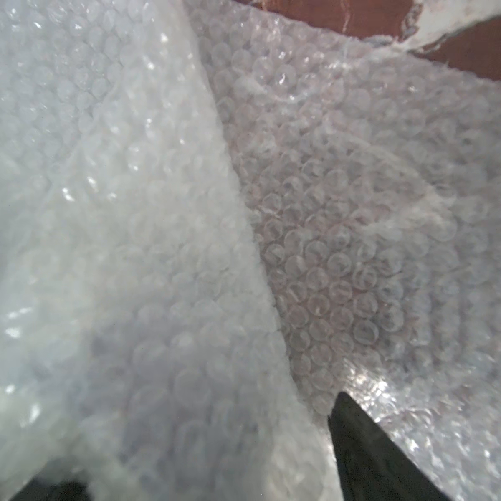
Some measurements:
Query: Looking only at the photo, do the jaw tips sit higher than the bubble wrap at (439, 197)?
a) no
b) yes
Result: a) no
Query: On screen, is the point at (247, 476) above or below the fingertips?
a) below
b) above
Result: a) below
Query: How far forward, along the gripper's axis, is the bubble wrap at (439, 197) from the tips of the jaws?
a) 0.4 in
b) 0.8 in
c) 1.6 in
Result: c) 1.6 in
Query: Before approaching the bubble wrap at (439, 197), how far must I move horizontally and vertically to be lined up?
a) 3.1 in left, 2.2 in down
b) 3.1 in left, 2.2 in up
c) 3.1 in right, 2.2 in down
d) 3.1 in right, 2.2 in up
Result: d) 3.1 in right, 2.2 in up
